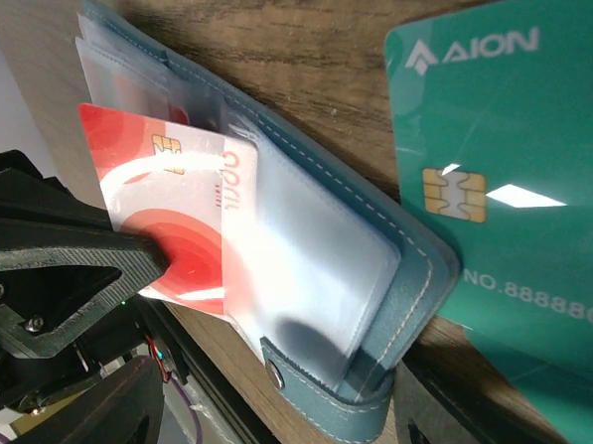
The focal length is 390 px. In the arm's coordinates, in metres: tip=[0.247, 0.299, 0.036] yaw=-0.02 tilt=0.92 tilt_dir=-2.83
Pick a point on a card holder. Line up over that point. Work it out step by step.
Card holder: pixel (347, 409)
Going straight down, the gripper lands at: (318, 350)
Gap right in the image ~ 0.013 m
Gap up in the image ~ -0.008 m
Image right, in the arm's axes = (cos(yaw), sin(yaw)) = (cos(-0.02), sin(-0.02)) = (1.000, -0.020)
Image up, in the arm's axes = (-sin(yaw), cos(yaw)) = (0.020, 1.000)
Move = gap right * image right + gap up * image up = 0.013 * (1.000, -0.020) + (-0.008) * (0.020, 1.000) = (0.013, -0.008) m
Goal = tip + move = (0.247, 0.299) + (0.013, -0.008) = (0.260, 0.291) m
Length of the move = sqrt(0.013**2 + (-0.008)**2) = 0.015 m
Lined up to begin with (within 0.02 m)? 0.015 < 0.02, so yes
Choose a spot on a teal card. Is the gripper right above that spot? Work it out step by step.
Teal card: pixel (492, 79)
Going straight down, the gripper lands at: (318, 350)
Gap right in the image ~ 0.016 m
Gap up in the image ~ 0.070 m
Image right, in the arm's axes = (cos(yaw), sin(yaw)) = (cos(-0.02), sin(-0.02)) = (1.000, -0.020)
Image up, in the arm's axes = (-sin(yaw), cos(yaw)) = (0.020, 1.000)
Move = gap right * image right + gap up * image up = 0.016 * (1.000, -0.020) + 0.070 * (0.020, 1.000) = (0.017, 0.070) m
Goal = tip + move = (0.247, 0.299) + (0.017, 0.070) = (0.264, 0.369) m
Length of the move = sqrt(0.017**2 + 0.070**2) = 0.072 m
Lined up (within 0.02 m)? 0.072 >= 0.02, so no
